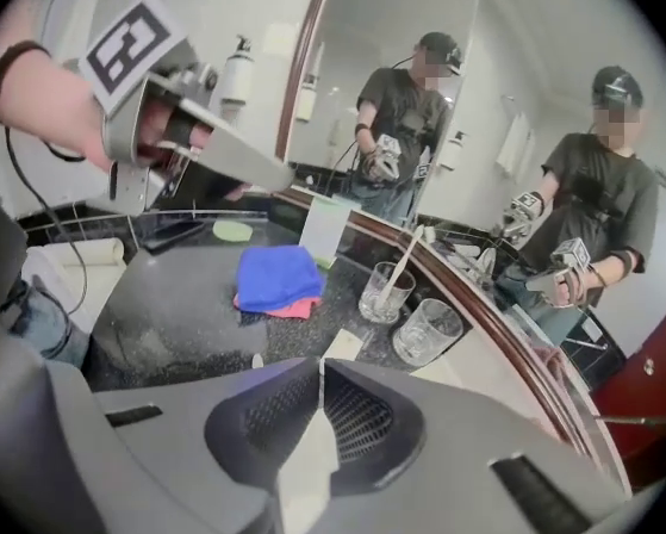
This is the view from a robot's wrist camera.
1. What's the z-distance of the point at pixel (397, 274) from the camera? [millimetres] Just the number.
325
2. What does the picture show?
A dark bathroom counter with folded blue and red cloths and two clear glasses, beside mirrors reflecting a person in a cap holding gripper devices.
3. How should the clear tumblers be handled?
Gently, with a light, steady grip.
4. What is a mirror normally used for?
It is used for looking at your own reflection.
